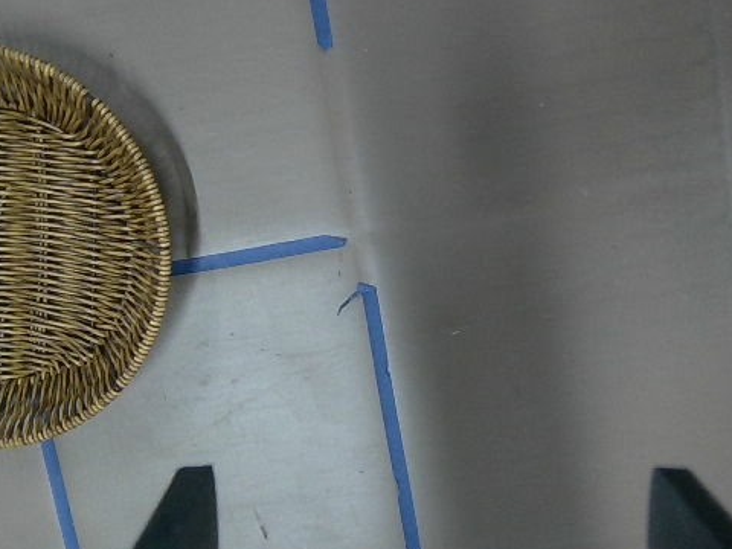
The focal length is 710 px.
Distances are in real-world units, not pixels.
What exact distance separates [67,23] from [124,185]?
0.108 metres

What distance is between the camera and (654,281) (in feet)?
1.485

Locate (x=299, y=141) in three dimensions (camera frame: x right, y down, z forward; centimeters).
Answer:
(-4.2, -8.5, 44.4)

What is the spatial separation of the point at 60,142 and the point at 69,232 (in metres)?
0.057

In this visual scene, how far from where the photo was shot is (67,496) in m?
0.483

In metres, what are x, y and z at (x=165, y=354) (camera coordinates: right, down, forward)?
(-0.132, 0.053, 0.467)

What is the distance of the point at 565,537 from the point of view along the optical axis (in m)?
0.480

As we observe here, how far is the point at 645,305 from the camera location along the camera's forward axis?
1.493 feet

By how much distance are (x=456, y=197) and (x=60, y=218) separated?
0.253m

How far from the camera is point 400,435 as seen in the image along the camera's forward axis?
0.471 metres

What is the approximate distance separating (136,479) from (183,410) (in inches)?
2.32

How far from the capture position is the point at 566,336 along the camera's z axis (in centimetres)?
45.9

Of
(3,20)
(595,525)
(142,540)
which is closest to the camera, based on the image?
(142,540)

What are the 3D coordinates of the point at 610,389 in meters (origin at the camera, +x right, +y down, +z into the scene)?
(0.160, 0.075, 0.464)

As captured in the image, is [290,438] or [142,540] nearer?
[142,540]

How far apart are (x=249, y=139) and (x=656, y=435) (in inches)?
12.90

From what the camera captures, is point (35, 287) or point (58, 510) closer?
point (35, 287)

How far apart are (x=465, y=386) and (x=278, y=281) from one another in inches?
5.54

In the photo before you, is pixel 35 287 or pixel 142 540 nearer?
pixel 142 540

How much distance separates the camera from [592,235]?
44.9 centimetres

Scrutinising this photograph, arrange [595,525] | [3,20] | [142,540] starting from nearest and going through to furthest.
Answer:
[142,540]
[3,20]
[595,525]

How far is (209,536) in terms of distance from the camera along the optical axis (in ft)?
0.471

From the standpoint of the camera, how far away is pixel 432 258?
45.3 cm
